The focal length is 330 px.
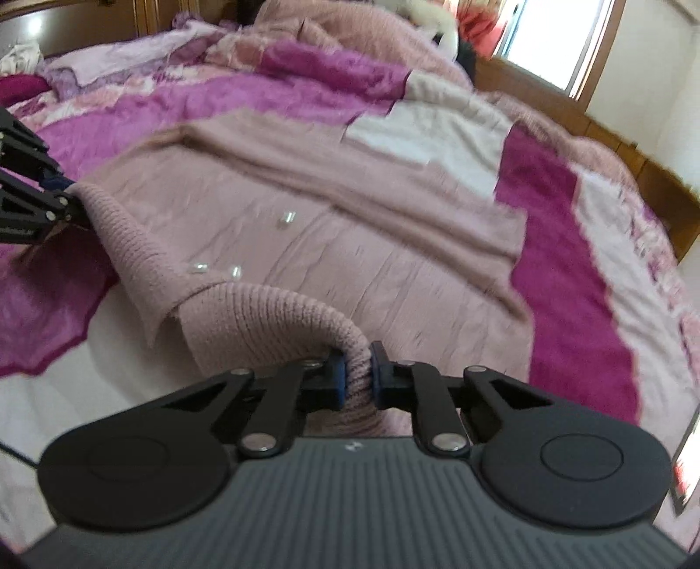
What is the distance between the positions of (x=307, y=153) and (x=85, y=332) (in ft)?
1.04

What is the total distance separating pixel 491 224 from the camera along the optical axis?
37.4 cm

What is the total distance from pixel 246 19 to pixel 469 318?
179.9 centimetres

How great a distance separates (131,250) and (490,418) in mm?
174

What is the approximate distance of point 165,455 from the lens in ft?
0.15

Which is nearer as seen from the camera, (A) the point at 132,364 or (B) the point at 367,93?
(A) the point at 132,364

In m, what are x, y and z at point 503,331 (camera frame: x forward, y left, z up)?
(0.235, -0.117, -0.048)

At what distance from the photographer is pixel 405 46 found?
1020 mm

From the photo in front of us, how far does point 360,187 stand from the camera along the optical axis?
0.34 m

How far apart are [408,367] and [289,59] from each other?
0.85m

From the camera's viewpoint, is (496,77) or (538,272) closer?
(538,272)

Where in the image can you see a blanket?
[564,280]

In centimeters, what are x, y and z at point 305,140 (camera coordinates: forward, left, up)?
(43.3, 7.0, 18.5)

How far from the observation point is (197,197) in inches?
10.75

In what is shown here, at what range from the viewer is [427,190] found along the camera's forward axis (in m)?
0.40

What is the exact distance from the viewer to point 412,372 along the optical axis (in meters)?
0.09

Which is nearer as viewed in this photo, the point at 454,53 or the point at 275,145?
the point at 275,145

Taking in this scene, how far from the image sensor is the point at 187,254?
226 mm

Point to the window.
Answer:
(564, 39)
